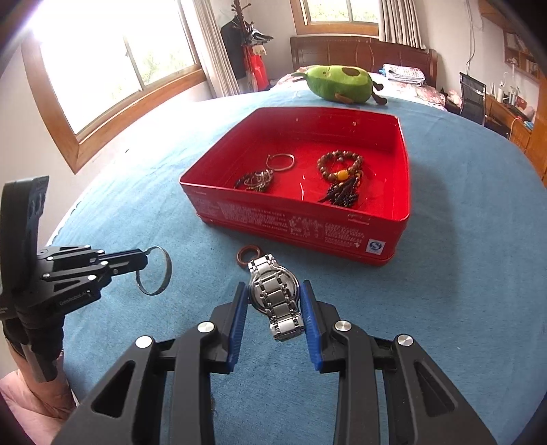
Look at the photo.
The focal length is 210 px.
Can you measure the red tin at x=301, y=219 to pixel x=264, y=322? roughly 98 mm
The watch at x=275, y=294 — depth? roughly 104 mm
What's the distance to the red tin at x=301, y=219 from the camera position? roughly 182 mm
How far back from the lens is pixel x=264, y=322? roughly 177 mm
Camera-to-pixel x=444, y=144 range? roughly 289 mm
Does the camera see pixel x=426, y=237 from a shorter distance than pixel x=328, y=315? no
How much distance separates the camera from pixel x=261, y=373? roughly 149 mm
Tell me whether pixel x=342, y=334 is closer to the camera than pixel x=282, y=160. yes
